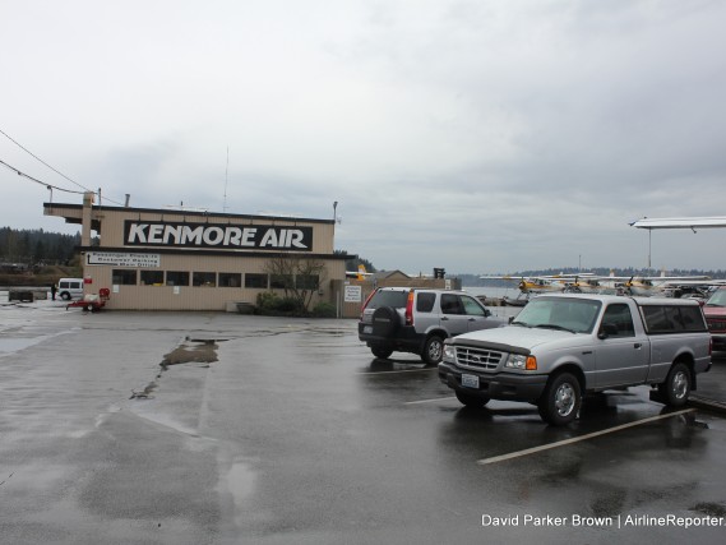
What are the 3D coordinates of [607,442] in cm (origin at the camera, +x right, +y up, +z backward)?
(315, -218, -815)

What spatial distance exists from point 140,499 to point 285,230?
115 ft

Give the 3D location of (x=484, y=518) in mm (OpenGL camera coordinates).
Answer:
(1009, -2051, -5290)

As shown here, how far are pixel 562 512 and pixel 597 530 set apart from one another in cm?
41

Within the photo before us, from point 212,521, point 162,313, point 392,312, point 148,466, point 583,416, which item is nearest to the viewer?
point 212,521

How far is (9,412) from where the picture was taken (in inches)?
345

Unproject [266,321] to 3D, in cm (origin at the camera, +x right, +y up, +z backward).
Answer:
(-478, -239, -3133)

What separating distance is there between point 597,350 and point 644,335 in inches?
53.9

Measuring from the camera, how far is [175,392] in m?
10.7

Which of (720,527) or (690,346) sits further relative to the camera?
(690,346)

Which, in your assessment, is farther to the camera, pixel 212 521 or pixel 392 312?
pixel 392 312

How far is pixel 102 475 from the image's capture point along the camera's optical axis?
6.10 m

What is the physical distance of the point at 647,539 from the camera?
4.99m

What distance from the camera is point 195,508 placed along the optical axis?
528cm

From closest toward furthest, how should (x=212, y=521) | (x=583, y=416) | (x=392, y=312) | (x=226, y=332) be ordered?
(x=212, y=521) → (x=583, y=416) → (x=392, y=312) → (x=226, y=332)

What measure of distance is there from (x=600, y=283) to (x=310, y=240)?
3875 cm

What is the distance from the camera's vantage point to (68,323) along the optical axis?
2527 cm

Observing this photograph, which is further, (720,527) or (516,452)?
(516,452)

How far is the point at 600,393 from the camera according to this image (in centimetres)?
1179

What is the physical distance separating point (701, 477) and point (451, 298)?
9.44 meters

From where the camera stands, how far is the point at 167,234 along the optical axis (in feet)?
127

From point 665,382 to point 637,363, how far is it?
1076mm

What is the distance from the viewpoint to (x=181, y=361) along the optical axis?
1464cm
